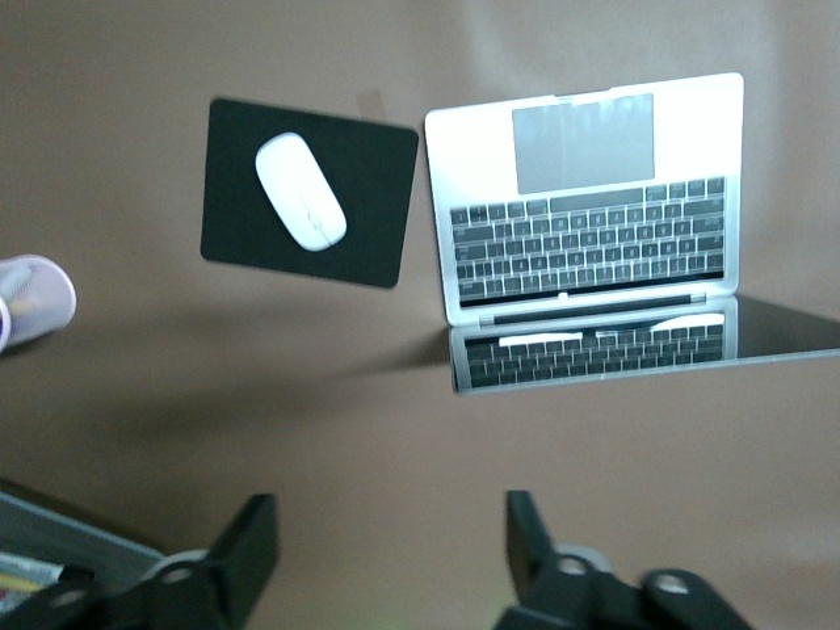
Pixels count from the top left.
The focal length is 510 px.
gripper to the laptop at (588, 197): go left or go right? Right.
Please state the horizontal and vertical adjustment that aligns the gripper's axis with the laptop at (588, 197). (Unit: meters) 0.172 m right, 0.154 m up.
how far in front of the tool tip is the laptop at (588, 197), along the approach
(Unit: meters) 0.352 m.
